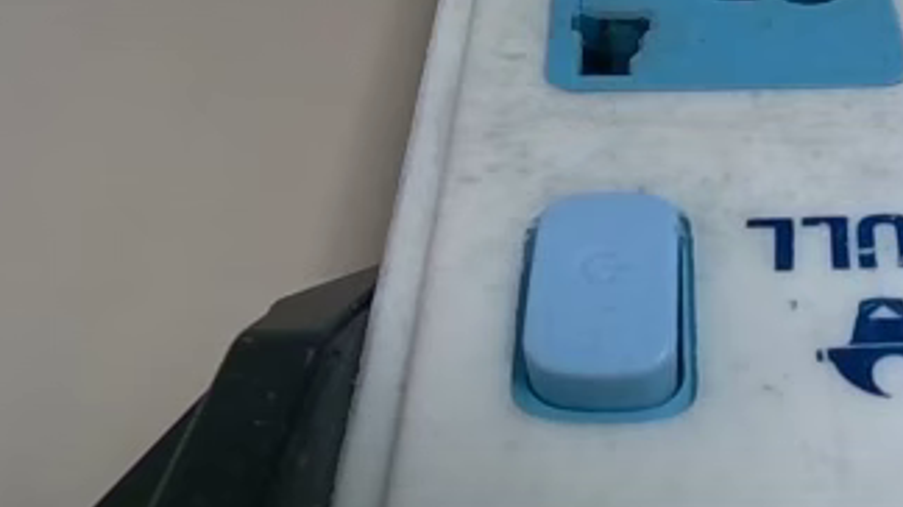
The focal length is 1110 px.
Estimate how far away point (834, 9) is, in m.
0.105
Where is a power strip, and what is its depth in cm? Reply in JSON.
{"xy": [756, 419], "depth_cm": 7.4}
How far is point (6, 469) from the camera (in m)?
0.106
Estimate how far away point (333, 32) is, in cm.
15.6
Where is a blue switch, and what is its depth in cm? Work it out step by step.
Position in the image: (606, 299)
Endpoints: (525, 303), (687, 303)
Span in pixels = 687 - 525 = 162 px
Physical span ≈ 1.1 cm
Depth = focal length × physical span / span in pixels = 1110 × 1.1 / 162 = 7.5 cm
